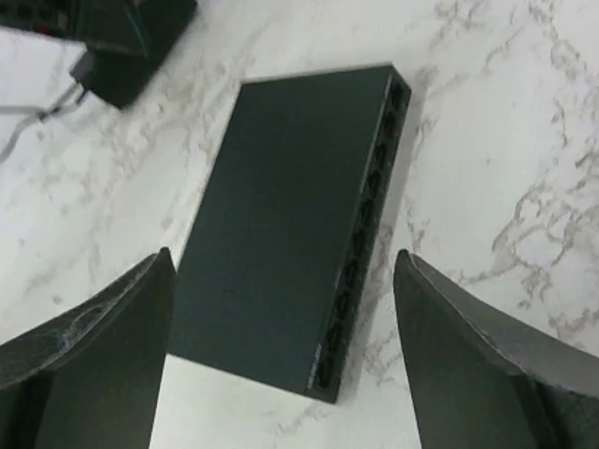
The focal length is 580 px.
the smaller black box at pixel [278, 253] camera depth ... 0.268 metres.
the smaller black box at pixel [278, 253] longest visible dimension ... 0.155 metres.
